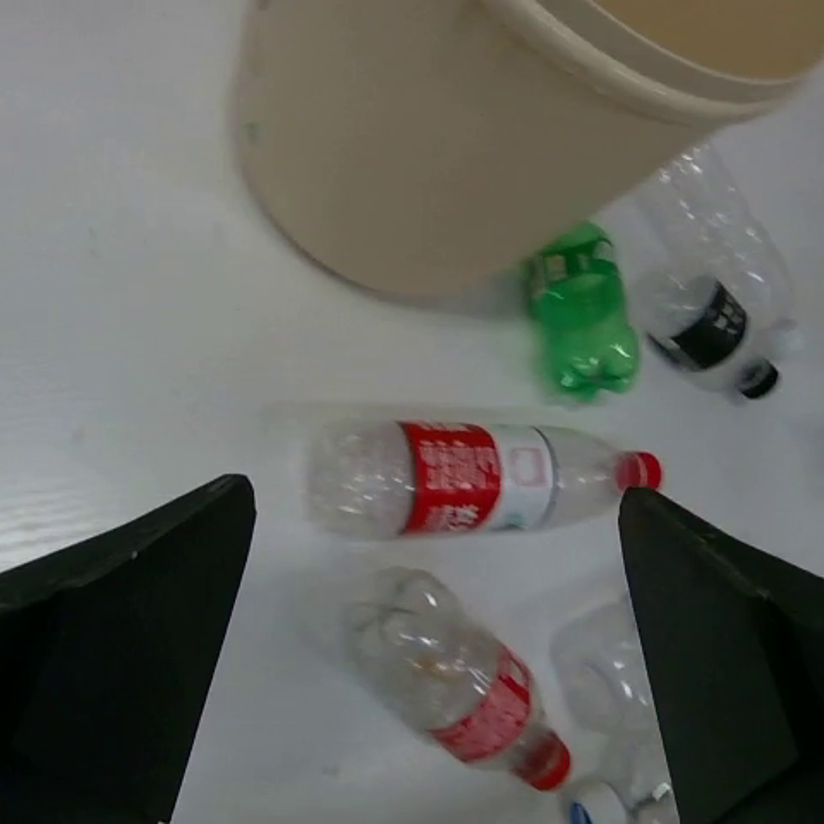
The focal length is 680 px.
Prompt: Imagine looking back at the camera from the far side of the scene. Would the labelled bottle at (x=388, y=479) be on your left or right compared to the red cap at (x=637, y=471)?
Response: Right

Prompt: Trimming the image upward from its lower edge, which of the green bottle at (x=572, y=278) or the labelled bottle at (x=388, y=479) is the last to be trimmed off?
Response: The green bottle

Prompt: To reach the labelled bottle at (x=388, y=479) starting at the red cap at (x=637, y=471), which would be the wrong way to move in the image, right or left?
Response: Right

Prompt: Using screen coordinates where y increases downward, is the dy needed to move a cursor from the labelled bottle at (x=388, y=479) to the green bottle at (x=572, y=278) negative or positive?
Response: Negative

